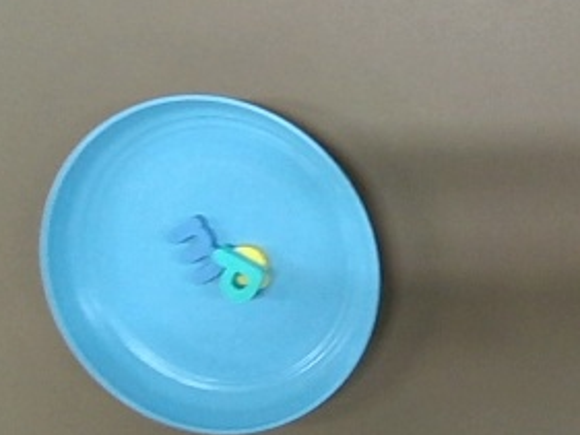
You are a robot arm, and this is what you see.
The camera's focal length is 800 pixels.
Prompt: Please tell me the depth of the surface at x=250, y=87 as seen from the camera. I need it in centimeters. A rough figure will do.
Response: Around 45 cm

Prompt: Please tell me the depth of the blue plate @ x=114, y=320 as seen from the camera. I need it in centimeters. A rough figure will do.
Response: Around 49 cm

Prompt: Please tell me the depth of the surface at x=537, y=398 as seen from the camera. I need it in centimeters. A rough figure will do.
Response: Around 45 cm

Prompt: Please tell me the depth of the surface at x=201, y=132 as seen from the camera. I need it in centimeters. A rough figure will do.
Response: Around 45 cm

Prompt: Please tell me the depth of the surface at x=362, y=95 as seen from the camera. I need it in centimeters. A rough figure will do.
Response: Around 43 cm

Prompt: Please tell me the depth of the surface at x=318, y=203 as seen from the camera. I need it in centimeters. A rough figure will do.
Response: Around 45 cm

